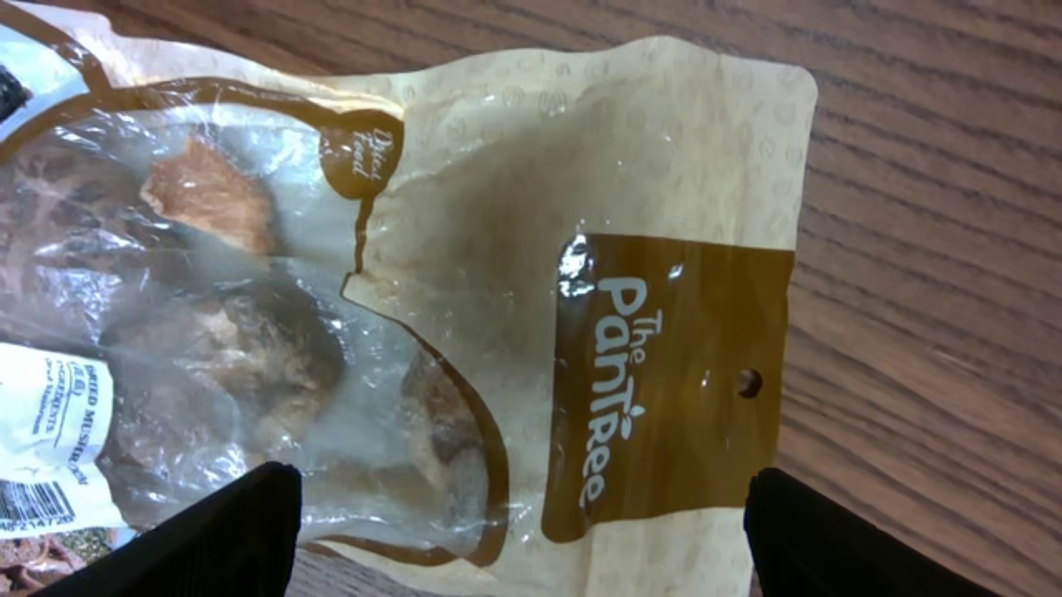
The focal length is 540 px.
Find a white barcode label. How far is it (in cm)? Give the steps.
Pixel: (40, 440)
Opposite edges: (63, 354), (63, 531)
Apparent size = 531 − 354 = 177 px
Real size ≈ 4.4 cm
Distance from the camera = focal length × real size ÷ apparent size = 540 × 4.4 ÷ 177 = 13.4 cm
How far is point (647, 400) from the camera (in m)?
0.135
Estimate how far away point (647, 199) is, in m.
0.130
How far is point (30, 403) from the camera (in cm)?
12.7
